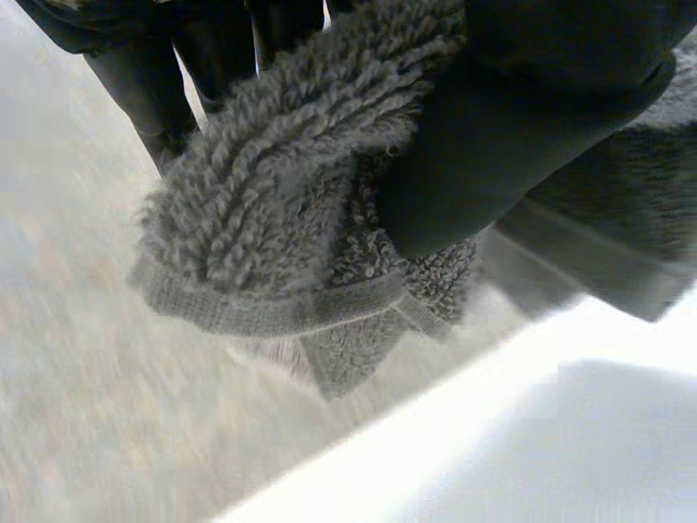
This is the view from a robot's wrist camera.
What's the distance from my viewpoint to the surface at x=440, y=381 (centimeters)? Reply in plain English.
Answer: In camera coordinates, the surface at x=440, y=381 has a depth of 74.1 cm.
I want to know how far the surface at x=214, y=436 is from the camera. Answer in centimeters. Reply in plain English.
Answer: The surface at x=214, y=436 is at a depth of 63.6 cm.
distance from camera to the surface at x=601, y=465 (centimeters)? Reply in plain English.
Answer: The surface at x=601, y=465 sits 38.0 cm from the camera.
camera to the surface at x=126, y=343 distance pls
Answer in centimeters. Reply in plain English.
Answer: From the lens, the surface at x=126, y=343 is about 61.2 cm away.
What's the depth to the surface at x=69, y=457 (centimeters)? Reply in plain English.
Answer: The surface at x=69, y=457 appears at a camera distance of 58.2 cm.
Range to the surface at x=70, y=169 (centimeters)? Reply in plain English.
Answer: The camera sees the surface at x=70, y=169 at a depth of 61.4 cm.
